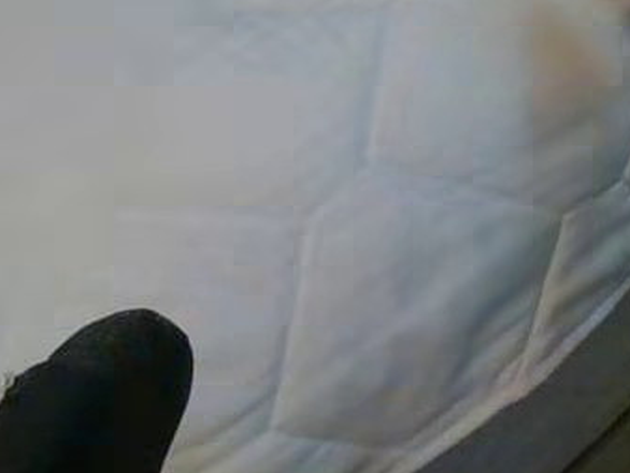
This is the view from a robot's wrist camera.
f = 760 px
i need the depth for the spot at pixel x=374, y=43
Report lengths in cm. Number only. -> 34
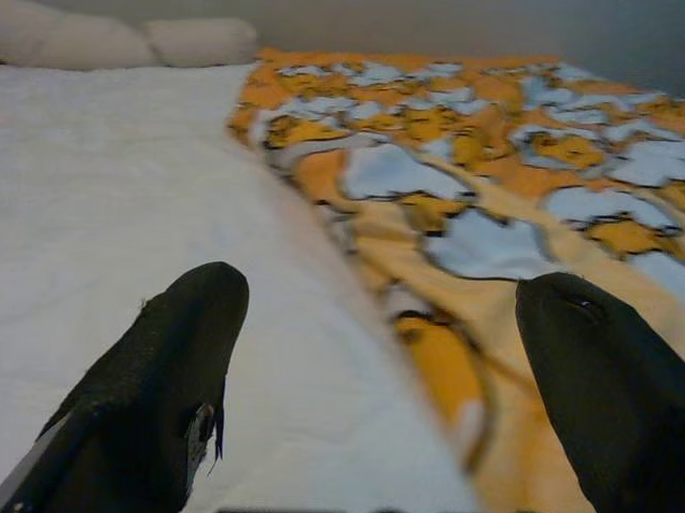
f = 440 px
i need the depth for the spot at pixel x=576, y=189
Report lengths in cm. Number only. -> 52
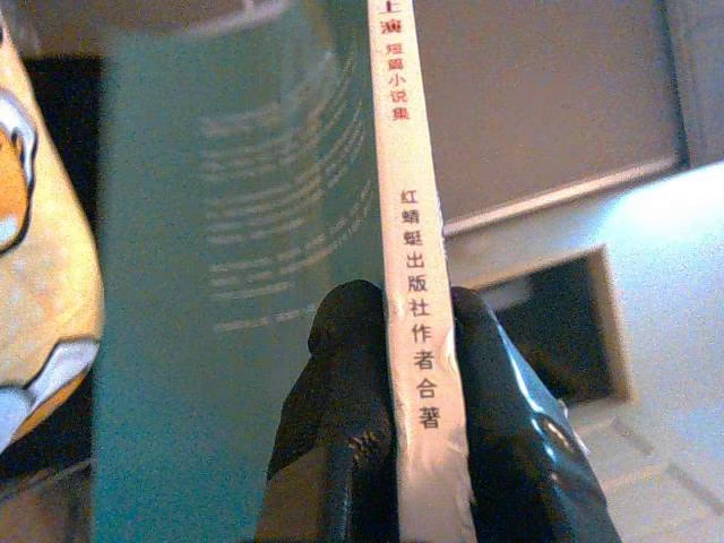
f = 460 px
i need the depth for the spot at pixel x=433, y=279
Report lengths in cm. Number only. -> 7
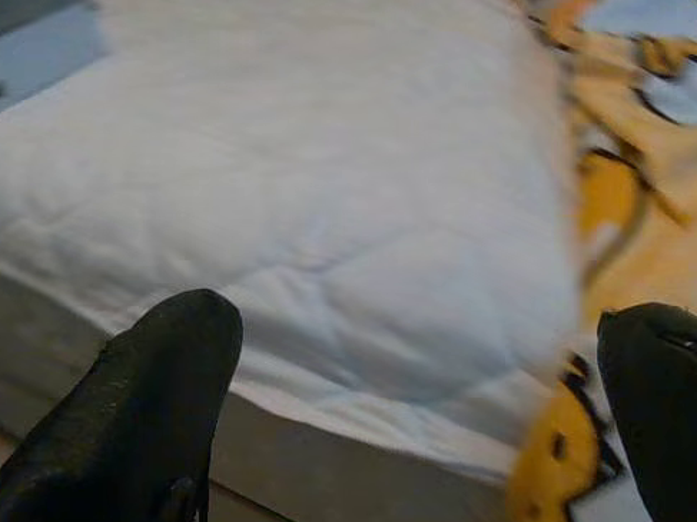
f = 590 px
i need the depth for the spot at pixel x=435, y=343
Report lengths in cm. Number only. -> 35
